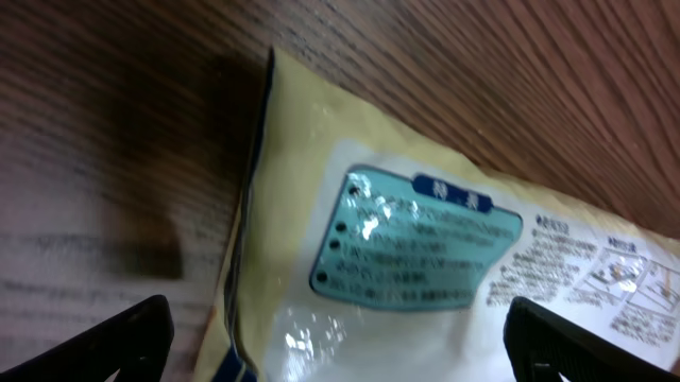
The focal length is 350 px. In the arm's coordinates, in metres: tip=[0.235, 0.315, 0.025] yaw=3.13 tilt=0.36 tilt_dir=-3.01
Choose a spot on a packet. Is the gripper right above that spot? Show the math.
Packet: pixel (393, 240)
Where the gripper would land: (307, 261)
Error right in the picture: about 0.014 m
Error up in the picture: about 0.023 m
Picture right, in the arm's axes = (cos(yaw), sin(yaw)) = (cos(3.13), sin(3.13)) = (-1.000, 0.012)
Picture up, in the arm's axes = (-sin(yaw), cos(yaw)) = (-0.012, -1.000)
Move = error right * picture right + error up * picture up = 0.014 * (-1.000, 0.012) + 0.023 * (-0.012, -1.000) = (-0.014, -0.023) m
New position = tip + move = (0.235, 0.315) + (-0.014, -0.023) = (0.221, 0.292) m
Length of the move = sqrt((-0.014)^2 + (-0.023)^2) = 0.027 m
Lined up (within 0.02 m)? 0.027 >= 0.02, so no
